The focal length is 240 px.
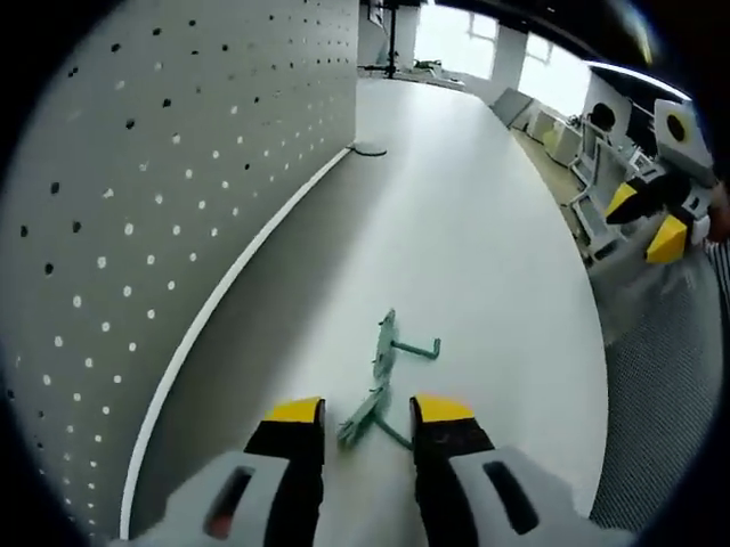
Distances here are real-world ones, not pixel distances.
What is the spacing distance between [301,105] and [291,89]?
26mm

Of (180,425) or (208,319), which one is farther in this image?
(208,319)

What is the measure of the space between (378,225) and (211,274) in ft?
0.52

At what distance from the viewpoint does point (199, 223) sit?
133 mm

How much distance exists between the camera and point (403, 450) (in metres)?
0.12

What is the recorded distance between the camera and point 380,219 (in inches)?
9.27

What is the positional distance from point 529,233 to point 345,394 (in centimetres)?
27.0

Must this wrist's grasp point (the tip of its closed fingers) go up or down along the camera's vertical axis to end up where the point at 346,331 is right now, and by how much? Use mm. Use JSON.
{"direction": "up", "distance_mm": 18}

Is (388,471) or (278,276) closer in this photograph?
(388,471)

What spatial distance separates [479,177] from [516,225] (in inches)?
4.40

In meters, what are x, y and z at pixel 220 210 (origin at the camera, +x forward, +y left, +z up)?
(0.150, 0.108, 0.055)

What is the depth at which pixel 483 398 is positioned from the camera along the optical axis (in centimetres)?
13.6

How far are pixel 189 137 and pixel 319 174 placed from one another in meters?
0.20

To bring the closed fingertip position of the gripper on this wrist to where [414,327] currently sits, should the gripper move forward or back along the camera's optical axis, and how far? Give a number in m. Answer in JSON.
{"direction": "forward", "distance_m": 0.043}

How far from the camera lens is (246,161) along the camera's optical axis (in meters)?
0.16

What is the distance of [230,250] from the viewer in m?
0.18

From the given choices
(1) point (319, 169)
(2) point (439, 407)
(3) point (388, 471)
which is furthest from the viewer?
(1) point (319, 169)

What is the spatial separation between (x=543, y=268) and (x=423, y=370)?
0.592ft

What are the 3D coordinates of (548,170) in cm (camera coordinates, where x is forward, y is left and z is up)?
(237.2, -256.1, 160.9)

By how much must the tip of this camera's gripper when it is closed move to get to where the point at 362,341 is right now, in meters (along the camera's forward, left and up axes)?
(0.036, 0.000, 0.012)

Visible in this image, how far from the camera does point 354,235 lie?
22.0 centimetres

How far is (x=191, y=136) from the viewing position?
96 millimetres

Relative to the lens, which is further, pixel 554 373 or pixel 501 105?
pixel 501 105

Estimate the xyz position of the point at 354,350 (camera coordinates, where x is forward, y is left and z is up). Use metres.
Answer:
(0.157, 0.008, -0.044)

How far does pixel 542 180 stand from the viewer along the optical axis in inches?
13.71

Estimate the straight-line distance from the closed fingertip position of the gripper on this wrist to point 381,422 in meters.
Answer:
0.03

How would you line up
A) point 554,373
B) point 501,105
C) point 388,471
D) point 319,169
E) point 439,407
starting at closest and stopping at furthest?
point 439,407, point 388,471, point 554,373, point 319,169, point 501,105
